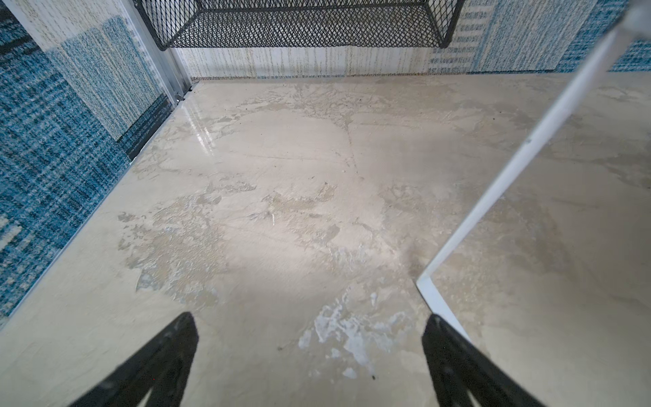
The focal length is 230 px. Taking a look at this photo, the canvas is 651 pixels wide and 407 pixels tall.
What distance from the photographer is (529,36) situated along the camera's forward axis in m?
0.339

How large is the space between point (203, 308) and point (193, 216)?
8.6cm

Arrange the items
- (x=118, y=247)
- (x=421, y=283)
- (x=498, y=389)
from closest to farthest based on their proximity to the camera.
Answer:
1. (x=498, y=389)
2. (x=421, y=283)
3. (x=118, y=247)

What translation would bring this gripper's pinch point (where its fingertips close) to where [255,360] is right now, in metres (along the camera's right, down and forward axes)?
(-0.036, 0.048, 0.053)

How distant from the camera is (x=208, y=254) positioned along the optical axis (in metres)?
0.195

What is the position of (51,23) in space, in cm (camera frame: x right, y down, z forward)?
(-28.3, -17.5, 24.5)

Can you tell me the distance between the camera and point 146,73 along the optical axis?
371 millimetres

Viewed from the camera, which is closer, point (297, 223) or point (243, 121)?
point (297, 223)

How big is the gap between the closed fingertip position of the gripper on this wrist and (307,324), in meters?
0.072

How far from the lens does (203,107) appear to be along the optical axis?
1.123 ft

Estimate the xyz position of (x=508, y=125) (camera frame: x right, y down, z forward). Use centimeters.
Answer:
(23.5, -7.9, 27.3)

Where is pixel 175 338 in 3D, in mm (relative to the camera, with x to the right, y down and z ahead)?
(-46, 45, 77)

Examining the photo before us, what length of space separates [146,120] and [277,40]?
0.249 metres

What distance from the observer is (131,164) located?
274 mm

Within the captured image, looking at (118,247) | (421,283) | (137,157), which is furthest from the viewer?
(137,157)

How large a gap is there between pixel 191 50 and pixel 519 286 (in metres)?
0.508

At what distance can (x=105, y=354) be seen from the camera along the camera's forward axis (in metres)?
0.155

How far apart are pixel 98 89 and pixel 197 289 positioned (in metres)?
0.298

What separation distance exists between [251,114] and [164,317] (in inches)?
9.72

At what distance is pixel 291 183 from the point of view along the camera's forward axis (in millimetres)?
237

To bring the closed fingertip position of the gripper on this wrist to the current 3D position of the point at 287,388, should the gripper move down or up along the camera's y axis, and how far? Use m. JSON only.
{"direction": "down", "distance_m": 0.058}

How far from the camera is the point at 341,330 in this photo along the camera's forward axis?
154 mm

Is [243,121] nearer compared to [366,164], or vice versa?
[366,164]

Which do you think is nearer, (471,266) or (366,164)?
(471,266)

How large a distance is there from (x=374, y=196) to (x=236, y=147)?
174 millimetres

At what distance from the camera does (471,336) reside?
0.484ft

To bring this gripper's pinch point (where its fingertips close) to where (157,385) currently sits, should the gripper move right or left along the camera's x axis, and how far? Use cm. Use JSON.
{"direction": "left", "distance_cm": 4.5}
